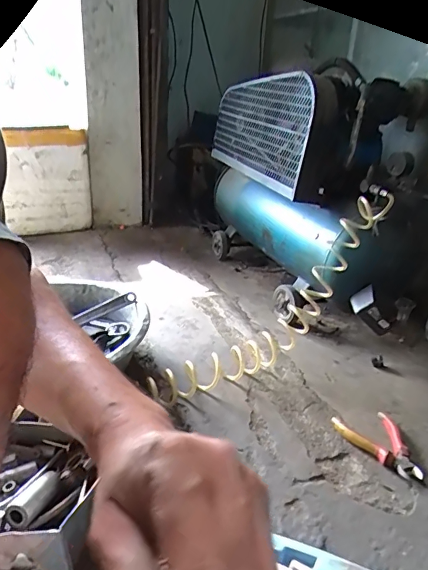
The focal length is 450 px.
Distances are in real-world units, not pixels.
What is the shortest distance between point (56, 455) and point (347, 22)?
4.569ft

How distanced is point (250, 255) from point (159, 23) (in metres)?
0.879

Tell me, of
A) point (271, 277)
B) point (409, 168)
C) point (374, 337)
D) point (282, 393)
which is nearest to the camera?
point (282, 393)

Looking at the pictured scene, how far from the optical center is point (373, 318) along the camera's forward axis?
1051mm

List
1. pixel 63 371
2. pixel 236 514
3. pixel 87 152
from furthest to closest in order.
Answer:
pixel 87 152 > pixel 63 371 > pixel 236 514

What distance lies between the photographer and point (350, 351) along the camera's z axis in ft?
3.750

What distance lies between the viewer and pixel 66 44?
160.3 centimetres

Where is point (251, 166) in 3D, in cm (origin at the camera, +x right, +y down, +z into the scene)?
(10.7, -34.1, 130.6)

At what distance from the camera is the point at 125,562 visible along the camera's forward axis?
197 millimetres

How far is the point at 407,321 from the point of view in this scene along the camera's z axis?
124.5 cm

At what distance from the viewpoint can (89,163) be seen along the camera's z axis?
1.738m

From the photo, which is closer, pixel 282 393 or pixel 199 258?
pixel 282 393

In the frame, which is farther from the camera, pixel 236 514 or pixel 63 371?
pixel 63 371

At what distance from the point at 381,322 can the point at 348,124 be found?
1.601ft

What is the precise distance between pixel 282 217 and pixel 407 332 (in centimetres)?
47.1

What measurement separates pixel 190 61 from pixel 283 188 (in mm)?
1132

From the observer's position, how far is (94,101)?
1644 mm

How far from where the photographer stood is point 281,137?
114.4cm

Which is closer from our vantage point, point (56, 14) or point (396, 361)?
point (396, 361)

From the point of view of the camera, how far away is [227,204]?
1.572m

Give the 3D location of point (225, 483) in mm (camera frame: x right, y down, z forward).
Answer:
(5, 92, 210)

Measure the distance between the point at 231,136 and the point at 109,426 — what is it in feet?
4.162

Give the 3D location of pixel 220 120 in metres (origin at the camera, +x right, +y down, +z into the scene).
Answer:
(0.022, -0.530, 1.462)
